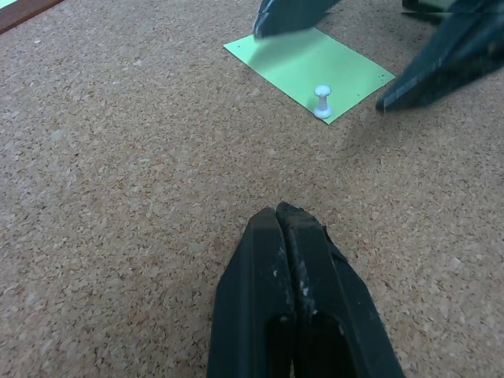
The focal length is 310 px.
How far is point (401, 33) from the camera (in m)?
0.173
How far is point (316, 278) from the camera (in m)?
0.062
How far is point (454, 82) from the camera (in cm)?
9.4
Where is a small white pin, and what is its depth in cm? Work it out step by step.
Position in the image: (322, 101)
Opposite edges: (322, 85), (322, 119)
Size in pixels = 119 - 85 = 34 px
Real size ~ 1.4 cm
Distance from the camera = focal length * real size / size in pixels = 310 * 1.4 / 34 = 12.8 cm
